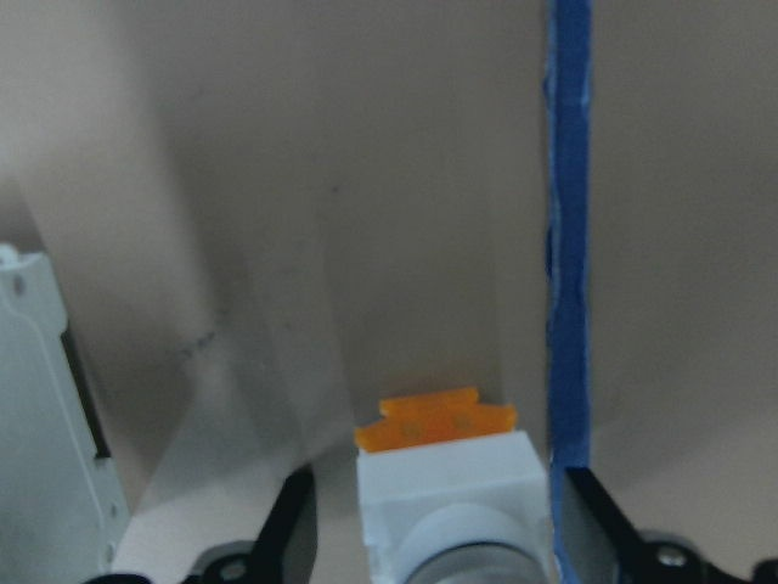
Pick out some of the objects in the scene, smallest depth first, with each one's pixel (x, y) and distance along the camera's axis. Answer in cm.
1. blue tape strip: [569, 63], 11.1 cm
2. orange plastic part: [441, 416], 12.9 cm

